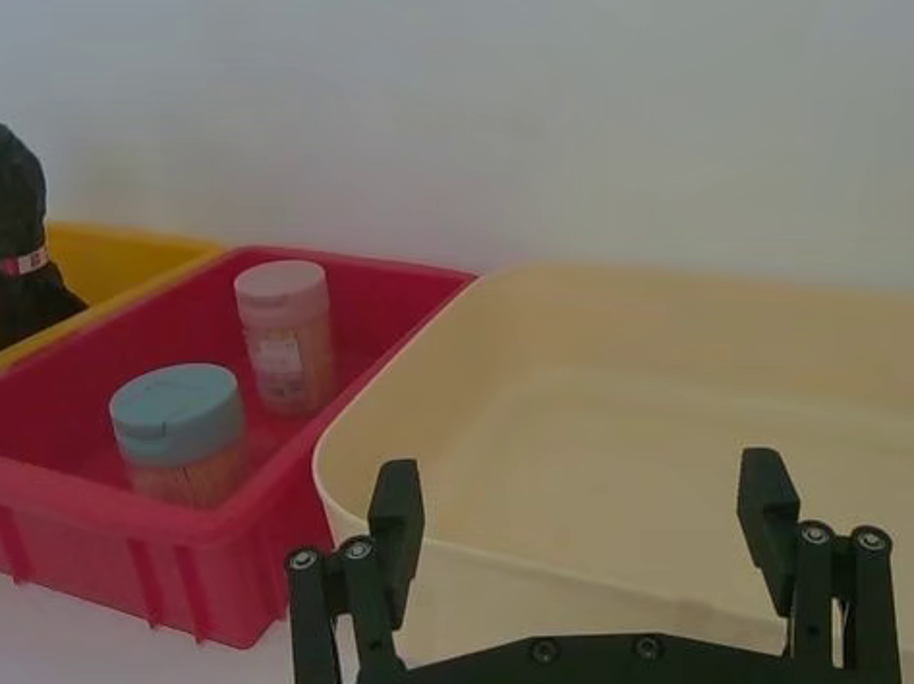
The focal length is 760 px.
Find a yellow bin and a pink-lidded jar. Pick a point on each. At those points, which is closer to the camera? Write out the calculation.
Yellow bin: at (124, 256), depth: about 53.7 cm
Pink-lidded jar: at (281, 335), depth: about 42.1 cm
Compare the depths: 42.1 < 53.7
Closer: pink-lidded jar
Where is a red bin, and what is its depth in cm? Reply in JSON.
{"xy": [64, 516], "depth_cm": 27.9}
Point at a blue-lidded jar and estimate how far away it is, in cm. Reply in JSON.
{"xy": [176, 431], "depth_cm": 30.1}
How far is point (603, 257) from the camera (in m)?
0.47
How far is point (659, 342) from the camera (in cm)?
46.7
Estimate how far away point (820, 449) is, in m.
0.42
